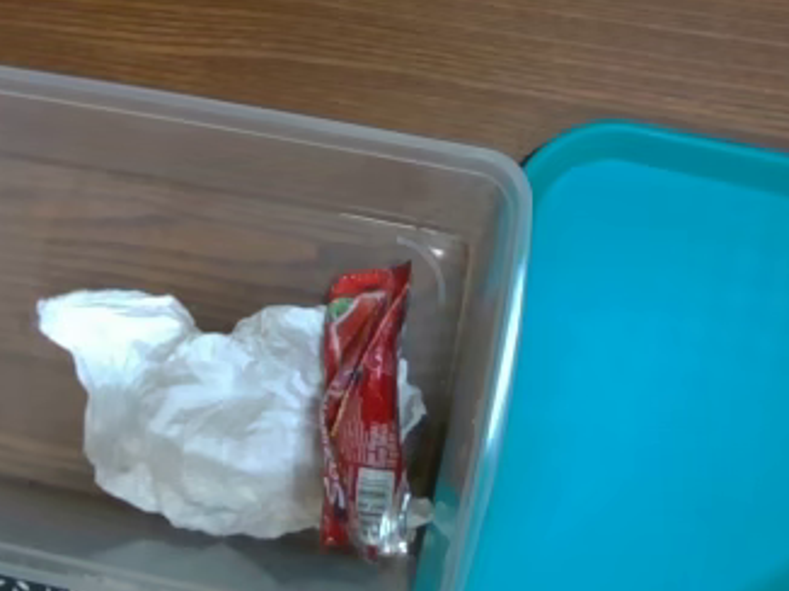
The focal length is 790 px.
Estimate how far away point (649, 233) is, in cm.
37.5
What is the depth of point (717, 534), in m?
0.37
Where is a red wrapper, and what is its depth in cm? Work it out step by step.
Pixel: (369, 296)
Edge pixels: (362, 553), (364, 272)
Size in pixels = sqrt((364 - 362)^2 + (553 - 272)^2) = 281 px
Actual size ≈ 12.7 cm
Depth = focal length * actual size / size in pixels = 790 * 12.7 / 281 = 35.7 cm
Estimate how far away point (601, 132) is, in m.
0.37
